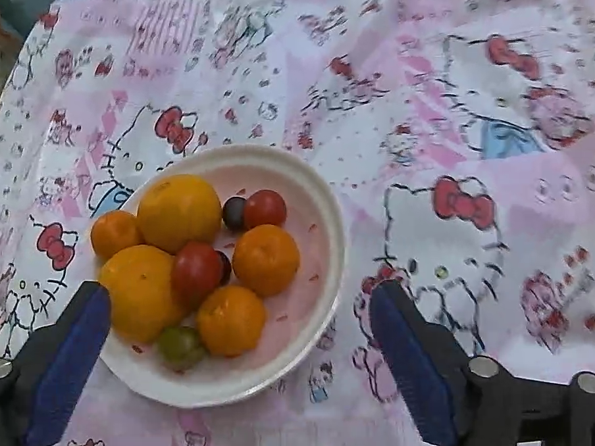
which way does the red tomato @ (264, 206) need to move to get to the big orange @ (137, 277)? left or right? left
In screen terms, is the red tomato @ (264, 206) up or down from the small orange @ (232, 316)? up
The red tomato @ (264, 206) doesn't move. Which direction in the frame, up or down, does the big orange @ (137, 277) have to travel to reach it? up
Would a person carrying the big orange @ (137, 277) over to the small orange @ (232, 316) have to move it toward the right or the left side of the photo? right
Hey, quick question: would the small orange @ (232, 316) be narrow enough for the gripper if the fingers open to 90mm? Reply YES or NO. YES
